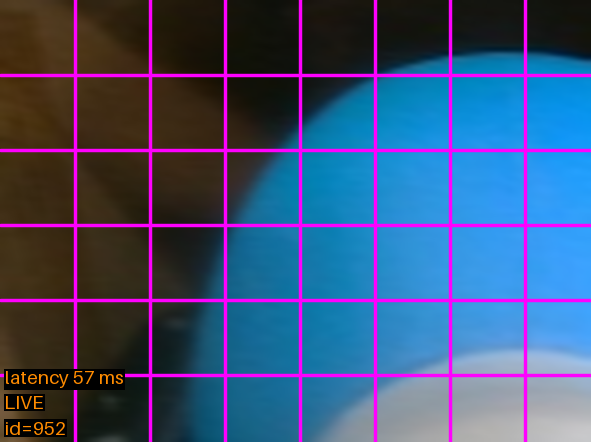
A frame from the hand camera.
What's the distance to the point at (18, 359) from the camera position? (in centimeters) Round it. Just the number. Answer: 7
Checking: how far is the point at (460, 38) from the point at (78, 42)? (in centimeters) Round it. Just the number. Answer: 14
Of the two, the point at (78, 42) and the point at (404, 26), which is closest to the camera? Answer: point at (78, 42)
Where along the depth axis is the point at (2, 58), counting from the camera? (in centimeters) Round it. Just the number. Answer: 9
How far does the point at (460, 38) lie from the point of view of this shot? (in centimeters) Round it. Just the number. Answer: 23
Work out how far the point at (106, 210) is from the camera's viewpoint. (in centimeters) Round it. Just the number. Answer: 9
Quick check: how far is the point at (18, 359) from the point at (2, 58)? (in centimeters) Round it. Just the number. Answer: 3
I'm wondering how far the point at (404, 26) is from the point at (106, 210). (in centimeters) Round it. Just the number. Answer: 16
